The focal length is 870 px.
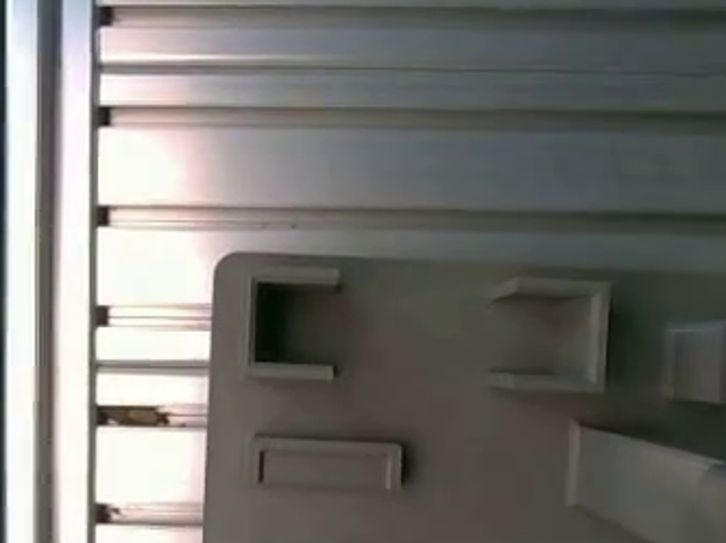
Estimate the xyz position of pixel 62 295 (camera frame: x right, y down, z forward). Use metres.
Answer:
(-0.121, 0.009, 0.339)

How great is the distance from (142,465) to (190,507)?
0.084 feet

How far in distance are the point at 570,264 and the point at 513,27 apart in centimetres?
9.6

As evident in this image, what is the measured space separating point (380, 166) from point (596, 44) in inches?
3.81

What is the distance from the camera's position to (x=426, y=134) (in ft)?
1.15

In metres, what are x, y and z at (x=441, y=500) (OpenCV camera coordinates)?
(0.031, 0.089, 0.332)

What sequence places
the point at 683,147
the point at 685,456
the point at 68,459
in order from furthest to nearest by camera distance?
the point at 683,147
the point at 68,459
the point at 685,456

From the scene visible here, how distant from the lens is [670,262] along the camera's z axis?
0.35 meters

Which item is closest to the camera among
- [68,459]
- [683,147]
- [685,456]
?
[685,456]

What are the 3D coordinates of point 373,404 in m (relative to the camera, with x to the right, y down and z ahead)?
(0.004, 0.052, 0.334)

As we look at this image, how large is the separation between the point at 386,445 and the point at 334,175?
10.8cm

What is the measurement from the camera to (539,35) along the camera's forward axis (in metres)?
0.36

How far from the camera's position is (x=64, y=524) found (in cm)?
32.9

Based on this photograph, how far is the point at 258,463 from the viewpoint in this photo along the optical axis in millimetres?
318

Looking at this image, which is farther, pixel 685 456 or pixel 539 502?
pixel 539 502

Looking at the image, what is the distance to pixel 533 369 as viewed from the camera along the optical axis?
0.34m

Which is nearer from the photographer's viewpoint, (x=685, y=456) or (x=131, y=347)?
(x=685, y=456)

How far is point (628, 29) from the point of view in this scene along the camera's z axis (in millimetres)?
359

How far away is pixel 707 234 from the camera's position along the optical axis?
1.163ft

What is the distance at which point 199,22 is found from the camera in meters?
0.35

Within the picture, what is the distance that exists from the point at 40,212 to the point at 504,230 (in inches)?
7.24

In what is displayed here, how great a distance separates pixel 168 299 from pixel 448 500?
0.14 metres

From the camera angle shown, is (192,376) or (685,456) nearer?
(685,456)
